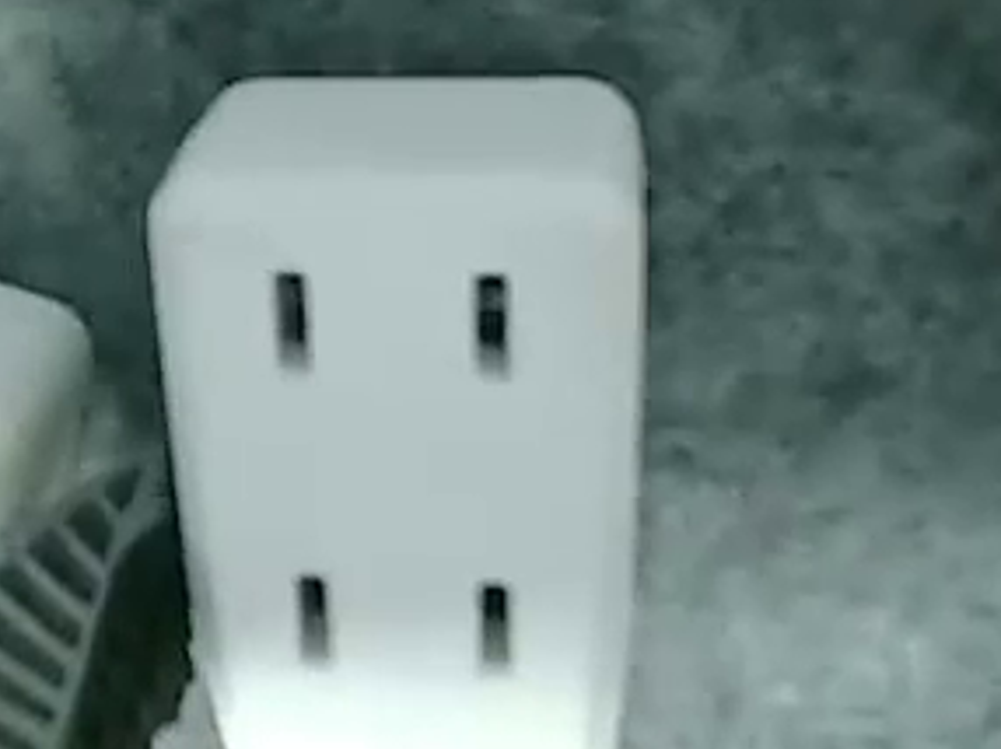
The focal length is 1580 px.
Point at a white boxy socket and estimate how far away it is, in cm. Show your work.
Location: (400, 428)
Edge pixels: (187, 566), (635, 566)
Apparent size = 635 - 187 = 448 px
Physical size ~ 3.3 cm
Depth = focal length * physical size / apparent size = 1580 * 3.3 / 448 = 11.6 cm
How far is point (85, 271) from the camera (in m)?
0.133
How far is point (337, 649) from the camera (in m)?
0.118
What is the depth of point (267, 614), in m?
0.118
